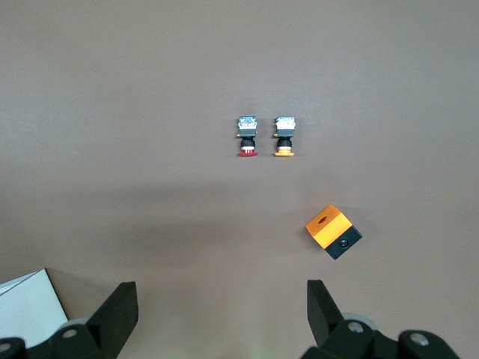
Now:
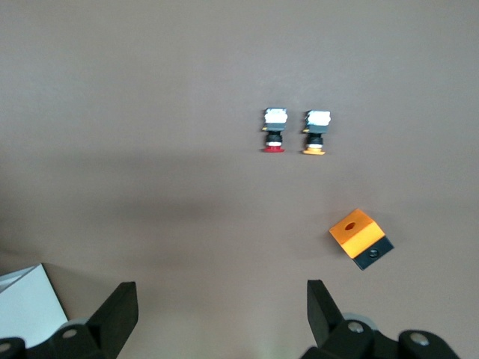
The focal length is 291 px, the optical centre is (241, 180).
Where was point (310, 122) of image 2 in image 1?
[278, 127]
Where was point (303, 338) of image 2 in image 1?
[289, 333]
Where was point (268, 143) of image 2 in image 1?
[242, 148]
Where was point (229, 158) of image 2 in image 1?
[209, 164]
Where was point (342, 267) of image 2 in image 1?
[319, 259]
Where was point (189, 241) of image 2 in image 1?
[177, 241]
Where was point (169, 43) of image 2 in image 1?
[152, 66]
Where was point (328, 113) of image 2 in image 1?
[293, 118]
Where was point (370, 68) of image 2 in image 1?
[329, 77]
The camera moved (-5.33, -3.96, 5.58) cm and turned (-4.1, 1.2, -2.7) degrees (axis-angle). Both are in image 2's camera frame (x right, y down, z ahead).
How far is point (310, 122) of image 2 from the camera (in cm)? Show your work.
Match in image 1: (278, 127)
Lens distortion: small
Corrected for the turn = (278, 127) rotated by (4.1, -1.2, 2.7) degrees = (275, 107)
Parallax in x = 275 - 310 = -35 px
Pixels from centre = 275 - 241 = 34 px
Depth = (focal length * move right - pixels from centre * move ahead) / parallax = (291 * (-5.33) - 34 * 5.58) / (-35) = (-1551.03 - 189.72) / (-35) = -1740.75 / (-35) = 49.7 cm
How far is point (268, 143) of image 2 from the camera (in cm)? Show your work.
Match in image 1: (242, 148)
Lens distortion: small
Corrected for the turn = (242, 148) rotated by (4.1, -1.2, 2.7) degrees = (238, 127)
Parallax in x = 238 - 268 = -30 px
Pixels from centre = 238 - 241 = -3 px
Depth = (focal length * move right - pixels from centre * move ahead) / parallax = (291 * (-5.33) - (-3) * 5.58) / (-30) = (-1551.03 - (-16.74)) / (-30) = -1534.29 / (-30) = 51.1 cm
